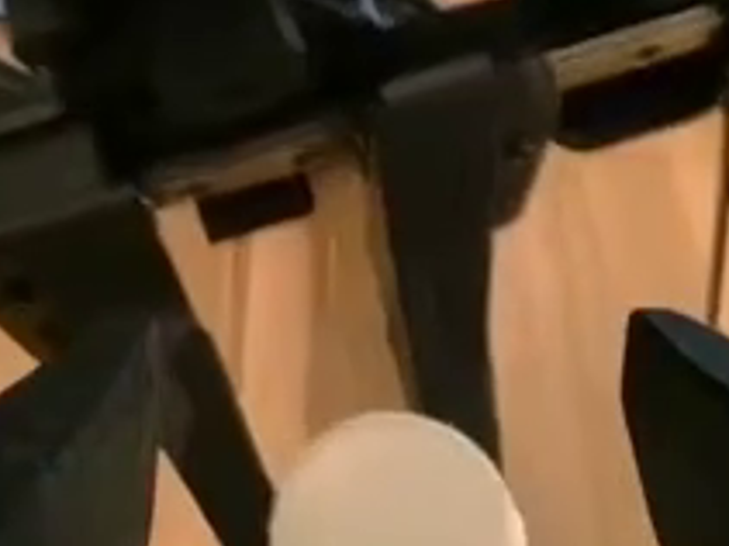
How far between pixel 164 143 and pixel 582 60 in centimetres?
7.2

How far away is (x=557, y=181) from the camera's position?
0.590 meters

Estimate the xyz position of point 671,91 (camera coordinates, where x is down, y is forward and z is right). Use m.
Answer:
(-0.032, 0.199, 0.054)

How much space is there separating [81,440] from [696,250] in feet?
1.637

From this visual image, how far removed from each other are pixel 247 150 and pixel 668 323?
9.3 centimetres

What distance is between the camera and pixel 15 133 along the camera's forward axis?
0.565 ft

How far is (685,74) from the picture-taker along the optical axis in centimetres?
19.6

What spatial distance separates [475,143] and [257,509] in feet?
0.225

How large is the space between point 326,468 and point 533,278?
1.429 ft

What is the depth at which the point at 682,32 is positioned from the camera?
0.187 m

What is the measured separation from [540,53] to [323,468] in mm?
93

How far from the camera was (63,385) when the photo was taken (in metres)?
0.085

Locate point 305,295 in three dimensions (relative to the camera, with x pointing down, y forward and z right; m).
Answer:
(0.010, 0.563, -0.030)

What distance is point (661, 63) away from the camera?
0.642 ft

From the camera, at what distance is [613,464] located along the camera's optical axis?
0.475 meters

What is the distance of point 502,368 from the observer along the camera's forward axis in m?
0.517

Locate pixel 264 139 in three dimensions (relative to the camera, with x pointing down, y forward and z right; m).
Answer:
(-0.022, 0.180, -0.016)

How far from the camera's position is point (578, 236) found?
1.845ft
